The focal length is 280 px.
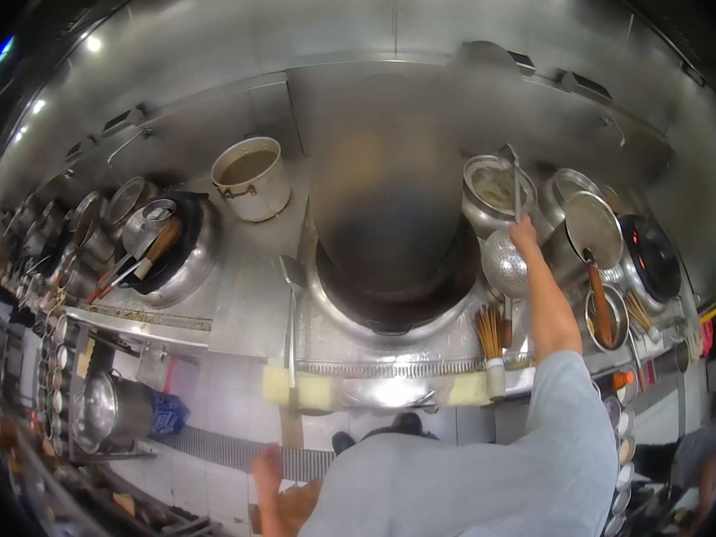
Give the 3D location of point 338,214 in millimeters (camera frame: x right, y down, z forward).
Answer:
(-72, -203, 1011)

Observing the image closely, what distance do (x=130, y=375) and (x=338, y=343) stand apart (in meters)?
1.887

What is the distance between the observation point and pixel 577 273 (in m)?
0.899

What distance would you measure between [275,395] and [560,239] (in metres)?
1.170

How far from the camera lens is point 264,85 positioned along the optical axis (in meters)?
0.898

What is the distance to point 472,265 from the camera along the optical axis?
680 mm

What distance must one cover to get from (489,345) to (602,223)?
688mm

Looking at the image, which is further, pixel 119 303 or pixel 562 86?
pixel 119 303

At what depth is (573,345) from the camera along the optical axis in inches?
13.46

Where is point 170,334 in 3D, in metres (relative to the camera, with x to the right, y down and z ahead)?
(-0.724, 0.253, 0.855)

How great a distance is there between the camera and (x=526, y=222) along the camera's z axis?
0.584m

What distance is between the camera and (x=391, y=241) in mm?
913

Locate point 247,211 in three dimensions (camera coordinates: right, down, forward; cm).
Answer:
(-42.7, -21.9, 98.8)

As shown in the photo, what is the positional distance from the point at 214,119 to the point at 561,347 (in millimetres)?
1426

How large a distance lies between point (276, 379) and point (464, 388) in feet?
1.819

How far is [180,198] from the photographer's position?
1038 mm

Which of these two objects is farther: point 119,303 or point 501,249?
point 119,303

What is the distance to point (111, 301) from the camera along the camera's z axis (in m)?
1.055

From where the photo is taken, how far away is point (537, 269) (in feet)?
1.552

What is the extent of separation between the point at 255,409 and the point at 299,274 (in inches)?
43.82
